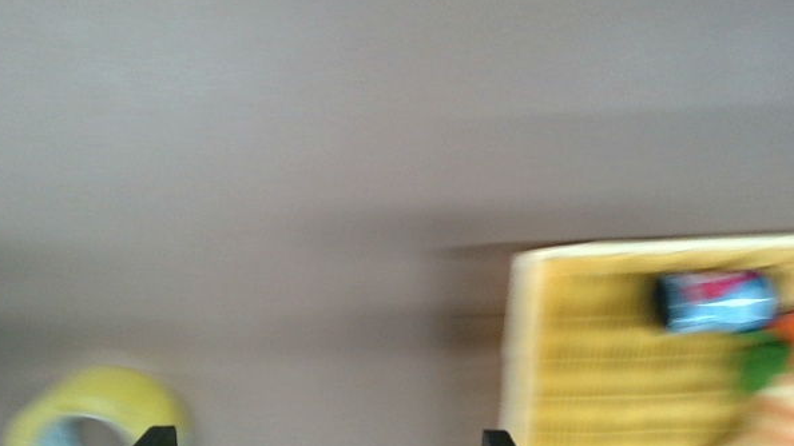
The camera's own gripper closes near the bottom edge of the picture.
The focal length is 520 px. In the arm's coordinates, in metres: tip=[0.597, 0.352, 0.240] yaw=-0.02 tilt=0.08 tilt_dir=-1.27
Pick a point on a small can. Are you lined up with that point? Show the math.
Small can: at (711, 301)
Spot straight below the gripper: (344, 269)
Gap right in the image ~ 0.263 m
Gap up in the image ~ -0.019 m
Image right, in the arm's axes = (cos(yaw), sin(yaw)) = (cos(-0.02), sin(-0.02)) = (1.000, -0.020)
Image up, in the arm's axes = (-sin(yaw), cos(yaw)) = (0.020, 1.000)
Move = gap right * image right + gap up * image up = 0.263 * (1.000, -0.020) + (-0.019) * (0.020, 1.000) = (0.263, -0.024) m
New position = tip + move = (0.597, 0.352) + (0.263, -0.024) = (0.860, 0.328) m
Distance to move = sqrt(0.263**2 + (-0.024)**2) = 0.264 m
Lined up (within 0.02 m)? 0.264 >= 0.02, so no
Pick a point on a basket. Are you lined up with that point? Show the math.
Basket: at (614, 401)
Spot straight below the gripper: (344, 269)
Gap right in the image ~ 0.223 m
Gap up in the image ~ -0.119 m
Image right, in the arm's axes = (cos(yaw), sin(yaw)) = (cos(-0.02), sin(-0.02)) = (1.000, -0.020)
Image up, in the arm's axes = (-sin(yaw), cos(yaw)) = (0.020, 1.000)
Move = gap right * image right + gap up * image up = 0.223 * (1.000, -0.020) + (-0.119) * (0.020, 1.000) = (0.221, -0.123) m
New position = tip + move = (0.597, 0.352) + (0.221, -0.123) = (0.818, 0.229) m
Distance to move = sqrt(0.221**2 + (-0.123)**2) = 0.253 m
Lined up (within 0.02 m)? 0.253 >= 0.02, so no
